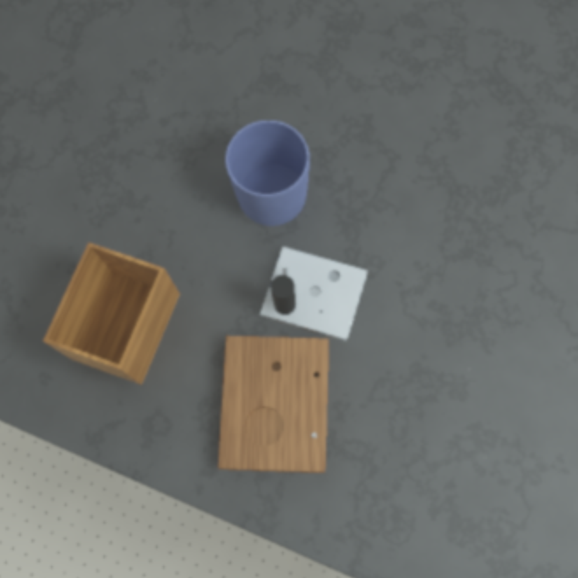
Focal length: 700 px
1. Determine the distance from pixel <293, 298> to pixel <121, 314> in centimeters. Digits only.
19.4
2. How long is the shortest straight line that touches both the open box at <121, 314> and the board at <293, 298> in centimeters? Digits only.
9.3
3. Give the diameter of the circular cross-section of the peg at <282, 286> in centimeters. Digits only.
2.4
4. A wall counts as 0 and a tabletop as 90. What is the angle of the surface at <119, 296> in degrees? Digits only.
90
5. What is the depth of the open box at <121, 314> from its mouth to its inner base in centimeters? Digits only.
7.7
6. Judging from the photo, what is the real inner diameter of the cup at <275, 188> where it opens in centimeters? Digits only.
8.0
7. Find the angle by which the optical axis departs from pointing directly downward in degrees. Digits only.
18
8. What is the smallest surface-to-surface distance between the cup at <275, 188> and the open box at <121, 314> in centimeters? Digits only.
11.2
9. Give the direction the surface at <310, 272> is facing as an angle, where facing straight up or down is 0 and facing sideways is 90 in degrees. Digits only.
0
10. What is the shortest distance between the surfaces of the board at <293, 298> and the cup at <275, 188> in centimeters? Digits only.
2.9
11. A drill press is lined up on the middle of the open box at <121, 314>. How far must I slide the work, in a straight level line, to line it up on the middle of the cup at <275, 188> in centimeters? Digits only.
22.0
